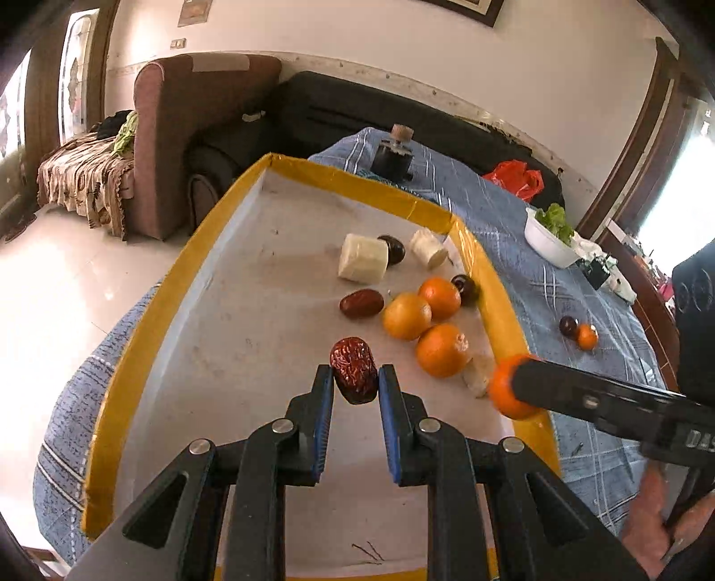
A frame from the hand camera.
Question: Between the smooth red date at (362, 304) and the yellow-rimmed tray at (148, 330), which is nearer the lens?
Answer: The yellow-rimmed tray

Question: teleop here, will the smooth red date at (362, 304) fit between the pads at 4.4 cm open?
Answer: Yes

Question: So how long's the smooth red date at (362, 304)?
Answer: 3.2 cm

